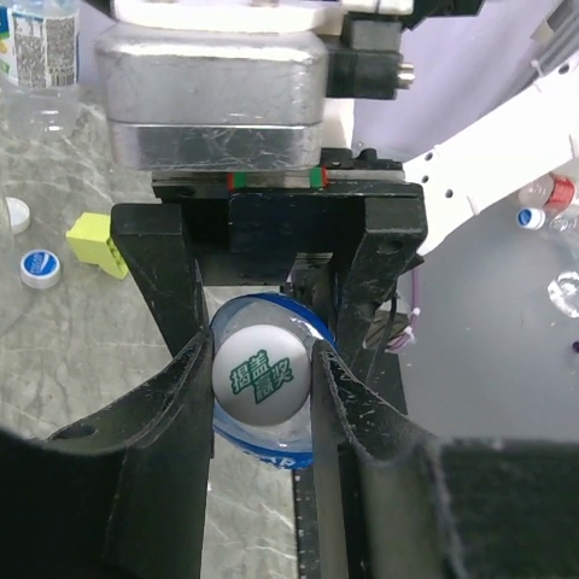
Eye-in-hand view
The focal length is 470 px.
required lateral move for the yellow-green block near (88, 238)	Left
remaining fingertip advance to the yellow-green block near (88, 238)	7.9 inches
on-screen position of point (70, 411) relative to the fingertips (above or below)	Below
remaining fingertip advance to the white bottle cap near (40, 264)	7.2 inches
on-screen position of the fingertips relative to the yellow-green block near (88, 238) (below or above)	Below
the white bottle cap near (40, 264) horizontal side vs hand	Left
